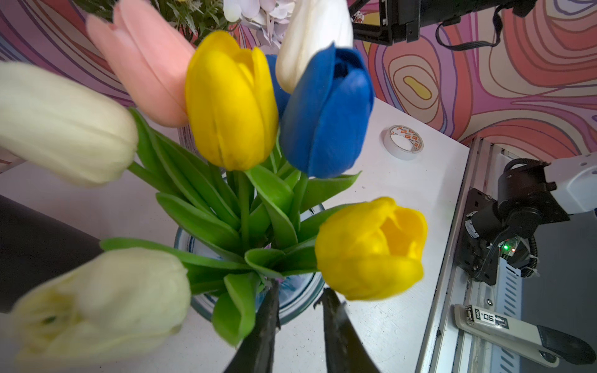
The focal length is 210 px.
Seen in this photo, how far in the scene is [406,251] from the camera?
0.059m

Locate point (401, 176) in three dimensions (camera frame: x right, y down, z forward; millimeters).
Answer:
(232, -14, 478)

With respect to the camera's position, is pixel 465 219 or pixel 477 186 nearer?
pixel 465 219

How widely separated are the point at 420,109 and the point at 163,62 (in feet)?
2.413

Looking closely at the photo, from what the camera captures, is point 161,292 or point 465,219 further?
point 465,219

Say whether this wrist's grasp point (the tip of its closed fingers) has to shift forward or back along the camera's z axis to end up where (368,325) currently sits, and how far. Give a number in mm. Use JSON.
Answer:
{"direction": "forward", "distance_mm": 216}

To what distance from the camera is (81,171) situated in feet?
0.237

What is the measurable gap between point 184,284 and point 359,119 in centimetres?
8.2

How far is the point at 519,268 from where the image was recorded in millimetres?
396

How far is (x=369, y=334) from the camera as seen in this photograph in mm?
305

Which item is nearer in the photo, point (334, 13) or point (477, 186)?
point (334, 13)

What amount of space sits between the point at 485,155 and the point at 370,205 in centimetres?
69.2

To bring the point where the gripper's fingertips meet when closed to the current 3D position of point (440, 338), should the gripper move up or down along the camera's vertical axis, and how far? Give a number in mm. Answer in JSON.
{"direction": "down", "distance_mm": 171}

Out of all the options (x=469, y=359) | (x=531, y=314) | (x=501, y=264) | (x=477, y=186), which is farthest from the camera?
(x=477, y=186)

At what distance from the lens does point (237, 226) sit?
0.129 metres

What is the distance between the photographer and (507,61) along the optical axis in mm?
475

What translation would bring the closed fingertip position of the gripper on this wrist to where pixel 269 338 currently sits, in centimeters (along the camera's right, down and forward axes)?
(-1.1, 0.2, -2.1)

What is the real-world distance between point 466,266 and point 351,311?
0.232 metres

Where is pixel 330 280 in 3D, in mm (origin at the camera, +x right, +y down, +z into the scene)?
(11, 32, 74)

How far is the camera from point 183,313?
0.242ft

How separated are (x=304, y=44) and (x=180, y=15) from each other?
169 millimetres

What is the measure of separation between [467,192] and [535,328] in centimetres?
26.2

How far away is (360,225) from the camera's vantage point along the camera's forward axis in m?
0.064

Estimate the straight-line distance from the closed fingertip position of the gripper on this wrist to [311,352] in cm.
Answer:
25.1

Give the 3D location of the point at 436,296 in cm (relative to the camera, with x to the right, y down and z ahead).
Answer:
(22.9, 17.7, 34.9)

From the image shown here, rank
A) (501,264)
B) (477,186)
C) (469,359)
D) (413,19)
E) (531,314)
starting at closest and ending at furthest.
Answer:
(413,19) < (469,359) < (531,314) < (501,264) < (477,186)

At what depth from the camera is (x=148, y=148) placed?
3.71 inches
